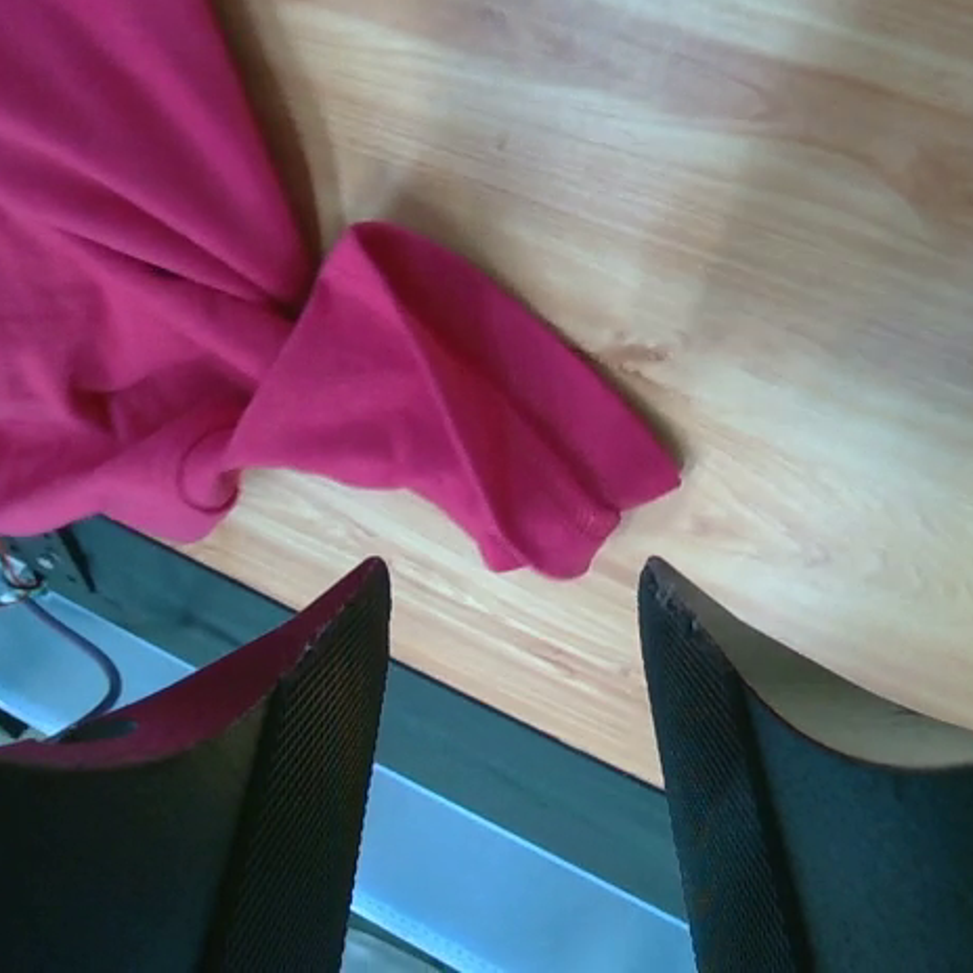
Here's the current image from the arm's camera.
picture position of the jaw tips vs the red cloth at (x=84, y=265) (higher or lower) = Lower
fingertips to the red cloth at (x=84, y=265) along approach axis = 7.8 centimetres
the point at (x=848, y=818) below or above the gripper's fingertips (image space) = Below
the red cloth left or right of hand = Left
